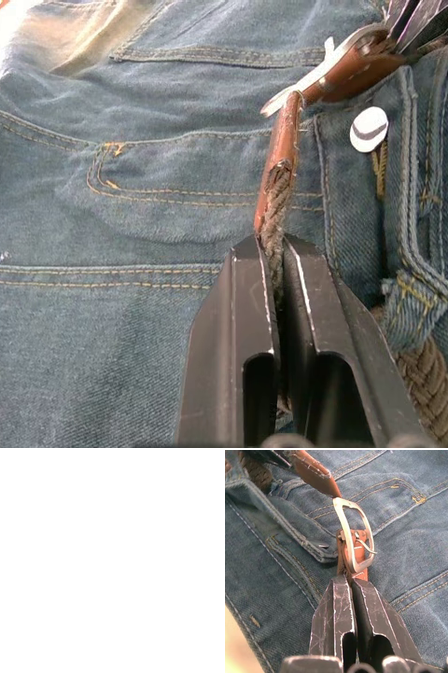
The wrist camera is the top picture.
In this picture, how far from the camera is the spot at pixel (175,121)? Roughly 19.8cm from the viewpoint.
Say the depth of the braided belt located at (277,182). It's about 8.8cm away.
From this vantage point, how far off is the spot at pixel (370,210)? Around 11.3cm.
